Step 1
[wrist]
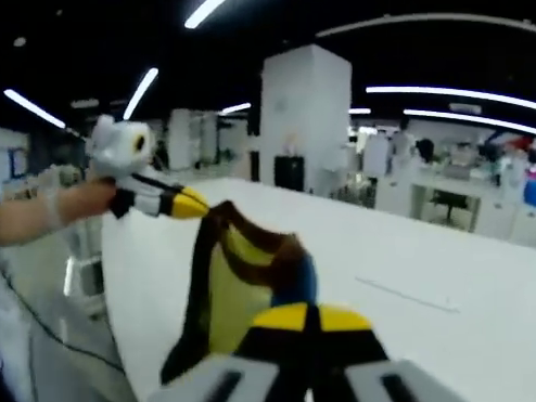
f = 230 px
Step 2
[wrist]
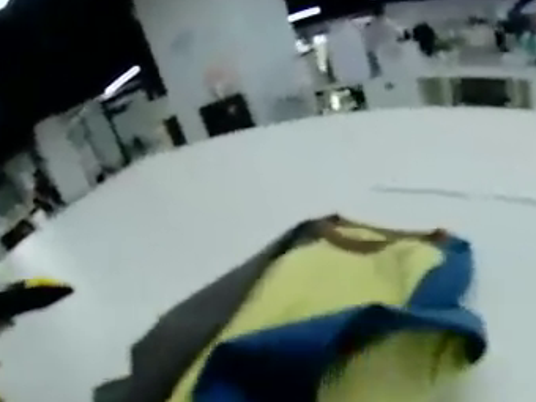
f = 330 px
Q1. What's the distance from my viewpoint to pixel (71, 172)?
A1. 5.31 m.

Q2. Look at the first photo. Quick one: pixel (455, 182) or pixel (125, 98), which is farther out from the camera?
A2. Pixel (125, 98).

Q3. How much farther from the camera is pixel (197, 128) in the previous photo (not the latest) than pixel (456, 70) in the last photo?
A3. 3.90 m.

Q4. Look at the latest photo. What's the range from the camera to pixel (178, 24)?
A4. 2.72 m.

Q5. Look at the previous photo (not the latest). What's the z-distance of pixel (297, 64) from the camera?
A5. 2.74 m.

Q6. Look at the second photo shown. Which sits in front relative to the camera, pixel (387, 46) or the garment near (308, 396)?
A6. The garment near (308, 396).

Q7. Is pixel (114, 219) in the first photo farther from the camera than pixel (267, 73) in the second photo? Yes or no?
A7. No.

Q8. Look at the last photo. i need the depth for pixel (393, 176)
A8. 0.49 m.

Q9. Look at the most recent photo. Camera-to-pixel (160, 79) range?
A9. 3.15 m.

